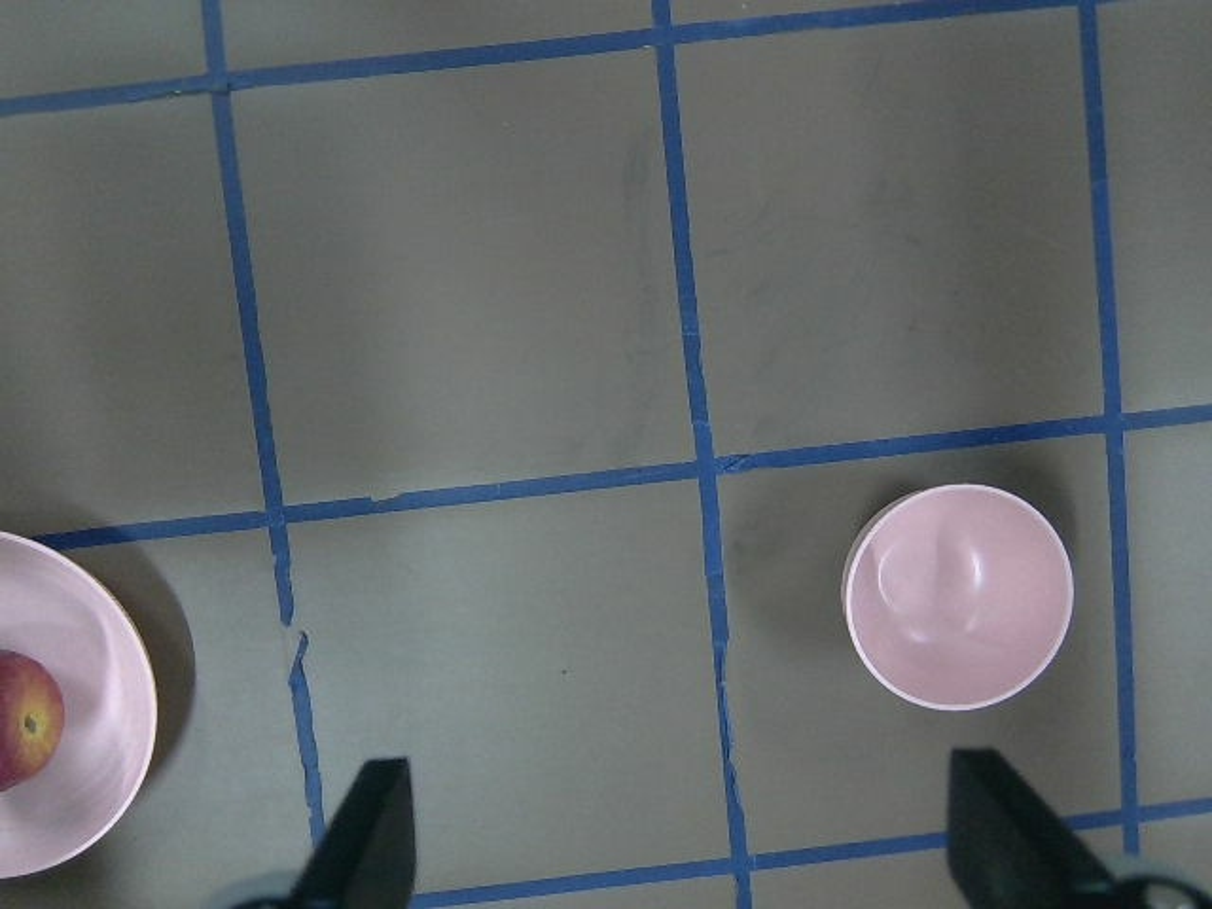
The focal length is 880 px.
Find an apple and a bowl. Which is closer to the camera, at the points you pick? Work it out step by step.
Apple: at (31, 699), depth: about 45.8 cm
Bowl: at (957, 582), depth: about 50.8 cm
Depths: 45.8 < 50.8
Closer to the camera: apple
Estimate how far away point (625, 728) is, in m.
0.51
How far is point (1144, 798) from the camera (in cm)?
52.5
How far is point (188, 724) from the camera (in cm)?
50.5
